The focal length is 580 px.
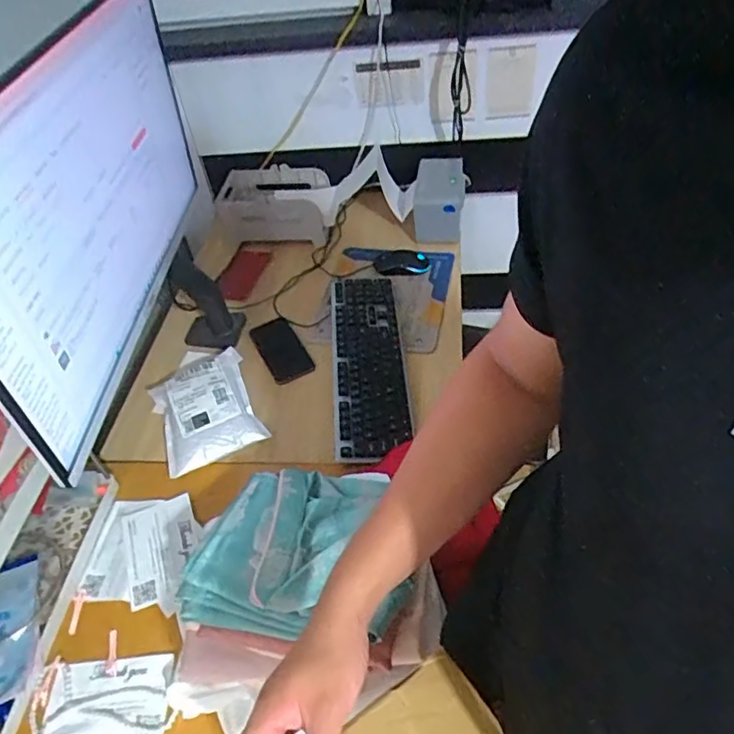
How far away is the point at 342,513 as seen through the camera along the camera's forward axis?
69.7cm

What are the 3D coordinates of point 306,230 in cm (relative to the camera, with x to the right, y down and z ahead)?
(-13.8, -31.0, 132.1)

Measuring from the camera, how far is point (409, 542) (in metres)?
0.47

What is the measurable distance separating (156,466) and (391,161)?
82.5 centimetres

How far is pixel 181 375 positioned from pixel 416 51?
0.79 metres

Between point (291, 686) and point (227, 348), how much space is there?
689 mm

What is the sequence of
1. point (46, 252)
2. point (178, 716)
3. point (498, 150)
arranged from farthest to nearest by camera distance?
1. point (498, 150)
2. point (178, 716)
3. point (46, 252)

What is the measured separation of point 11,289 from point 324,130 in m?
0.96

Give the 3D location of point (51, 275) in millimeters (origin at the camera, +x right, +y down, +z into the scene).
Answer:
(-317, -92, 583)

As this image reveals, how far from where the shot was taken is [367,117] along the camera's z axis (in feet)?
4.29

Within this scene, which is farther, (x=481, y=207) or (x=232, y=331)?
(x=481, y=207)

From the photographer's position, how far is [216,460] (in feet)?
2.97

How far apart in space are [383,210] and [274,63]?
1.339 ft

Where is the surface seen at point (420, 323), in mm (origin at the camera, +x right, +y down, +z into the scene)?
(99, -80, 1078)

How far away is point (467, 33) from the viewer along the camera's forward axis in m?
1.09

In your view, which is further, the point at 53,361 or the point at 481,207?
the point at 481,207

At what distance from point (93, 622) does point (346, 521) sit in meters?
0.37

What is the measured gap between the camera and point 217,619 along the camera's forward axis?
0.63 metres

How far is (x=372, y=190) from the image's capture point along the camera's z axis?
1.28m

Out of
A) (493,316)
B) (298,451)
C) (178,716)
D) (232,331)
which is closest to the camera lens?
(178,716)

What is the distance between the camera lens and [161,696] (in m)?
0.68

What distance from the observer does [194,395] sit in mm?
943

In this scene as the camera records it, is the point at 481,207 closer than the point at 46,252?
No
